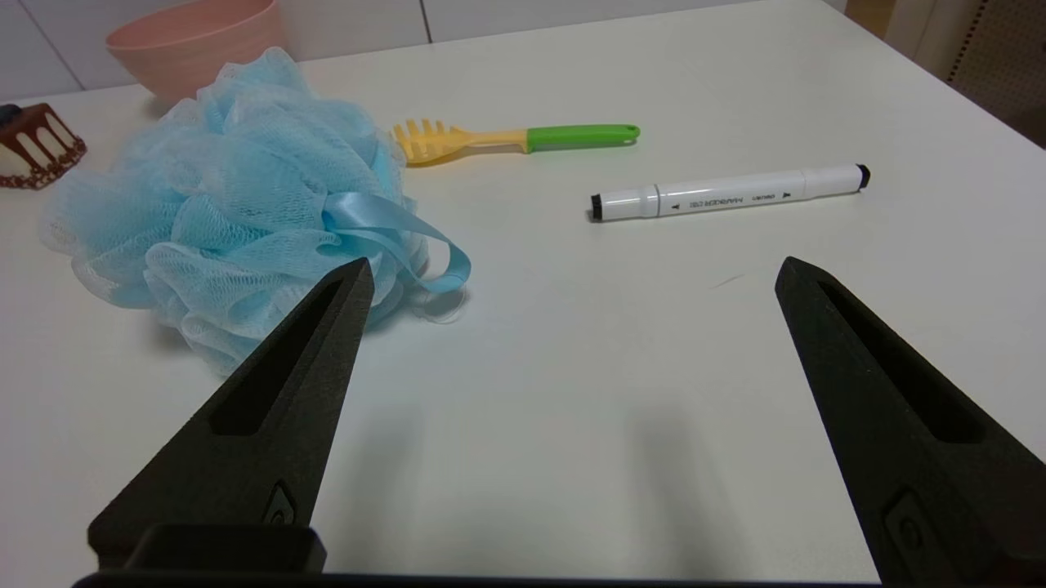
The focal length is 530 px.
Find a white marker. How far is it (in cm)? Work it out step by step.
Location: (764, 189)
Opposite edges: (593, 207), (868, 179)
Apparent size = √((868 − 593)² + (207 − 179)²) = 276 px
Real size ≈ 15.3 cm
Distance = focal length × real size / apparent size = 530 × 15.3 / 276 = 29.4 cm
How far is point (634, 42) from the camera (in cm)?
50.3
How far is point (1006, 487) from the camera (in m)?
0.06
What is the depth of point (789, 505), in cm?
17.9
